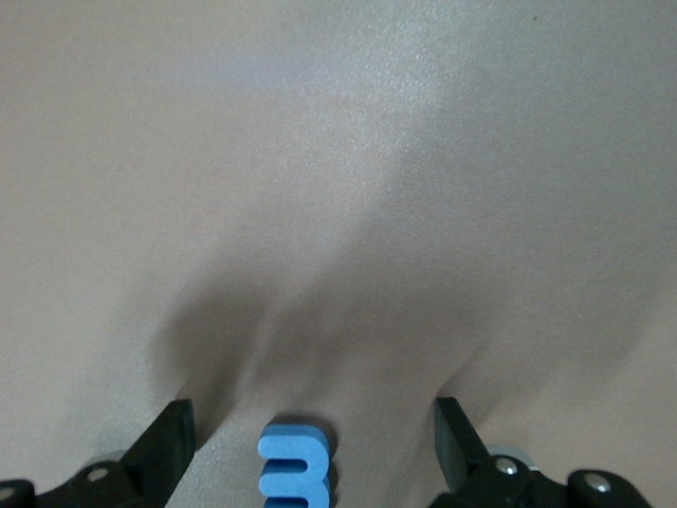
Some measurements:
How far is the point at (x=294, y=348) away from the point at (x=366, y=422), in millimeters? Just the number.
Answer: 37
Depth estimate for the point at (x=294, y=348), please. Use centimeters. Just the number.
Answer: 14.3
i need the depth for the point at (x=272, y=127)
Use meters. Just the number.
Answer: 0.137
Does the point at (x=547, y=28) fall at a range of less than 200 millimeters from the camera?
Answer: yes
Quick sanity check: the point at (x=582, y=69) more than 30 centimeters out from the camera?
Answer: no
